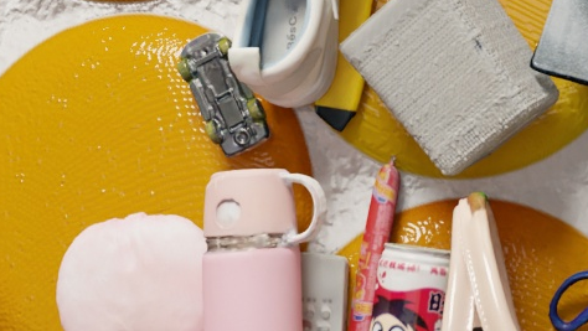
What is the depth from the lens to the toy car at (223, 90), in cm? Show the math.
Edge pixels: (193, 39), (250, 149)
Real size across the line of sight ≈ 8.8 cm
Size in pixels = sqrt((250 - 193)^2 + (149 - 39)^2) = 124 px
Focal length ≈ 1140 px
Distance = focal length * real size / size in pixels = 1140 * 8.8 / 124 = 80.9 cm
